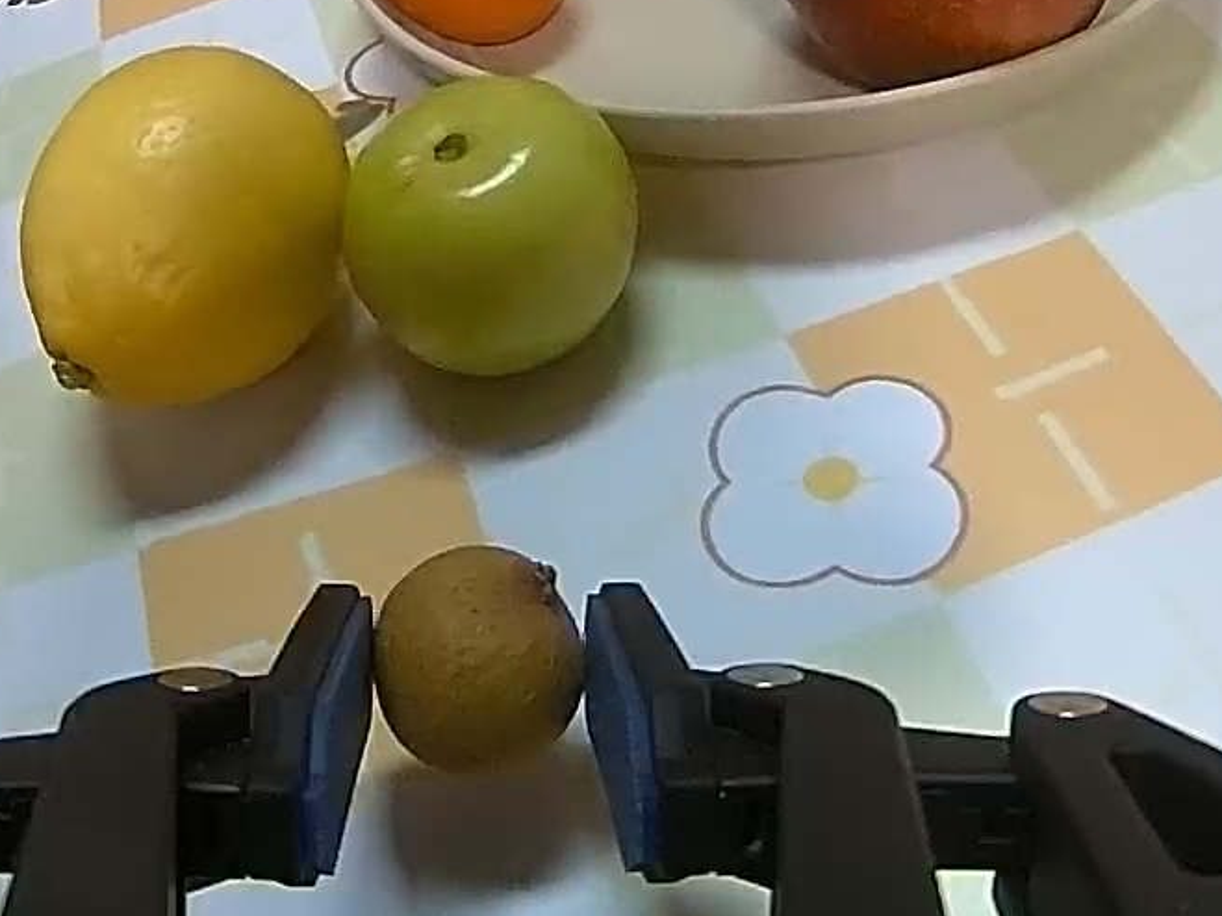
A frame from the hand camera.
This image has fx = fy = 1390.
Query: If the lemon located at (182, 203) is to end up where the small brown round fruit located at (471, 638) is now, must it go left or right in the camera view?
Result: right
Query: In the camera's image, would moving the lemon straight to the left head it toward the green apple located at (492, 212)?
Result: no
Query: Would the camera flash's light be stronger by the time it reached the green apple than at the small brown round fruit located at (471, 638)?
Result: no
